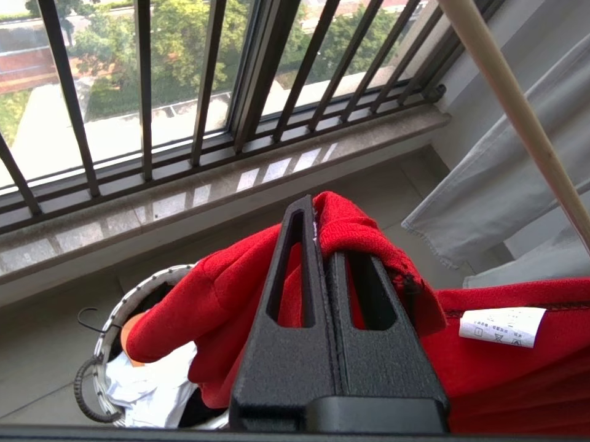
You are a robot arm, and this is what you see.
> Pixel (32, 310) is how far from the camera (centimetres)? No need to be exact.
109
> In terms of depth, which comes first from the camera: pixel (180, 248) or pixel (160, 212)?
pixel (160, 212)
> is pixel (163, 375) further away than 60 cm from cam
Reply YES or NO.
YES.
